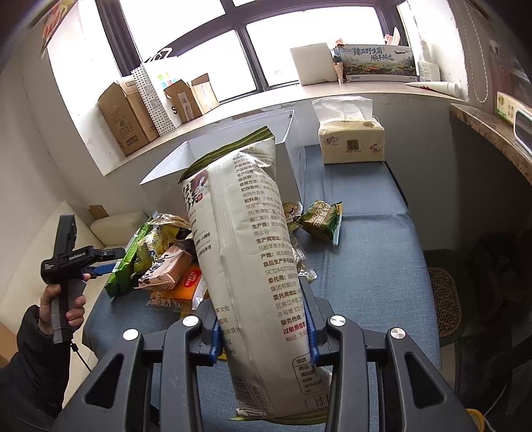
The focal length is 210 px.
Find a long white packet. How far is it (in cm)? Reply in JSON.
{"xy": [233, 200], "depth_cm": 10.2}
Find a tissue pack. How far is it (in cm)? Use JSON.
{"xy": [349, 134], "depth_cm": 33.6}
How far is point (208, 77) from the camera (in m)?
0.837
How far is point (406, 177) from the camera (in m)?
0.475
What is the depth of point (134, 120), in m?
0.721
